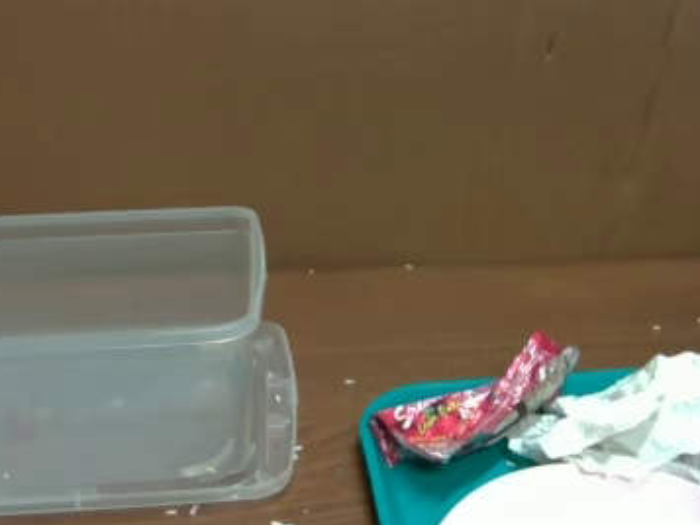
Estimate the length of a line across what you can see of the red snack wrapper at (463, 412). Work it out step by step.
Actual size ≈ 13.4 cm
Endpoints: (382, 454), (576, 355)
Size in the image = √((576 - 382)² + (454 - 355)²) = 218 px
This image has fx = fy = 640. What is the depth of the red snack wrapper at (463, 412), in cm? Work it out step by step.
Distance = focal length × actual size / size in the image = 640 × 13.4 / 218 = 39.3 cm
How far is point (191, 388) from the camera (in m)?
0.333
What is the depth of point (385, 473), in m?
0.357
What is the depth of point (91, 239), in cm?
43.0
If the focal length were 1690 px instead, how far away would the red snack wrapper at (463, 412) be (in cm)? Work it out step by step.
Distance = focal length × actual size / size in the image = 1690 × 13.4 / 218 = 103.9 cm
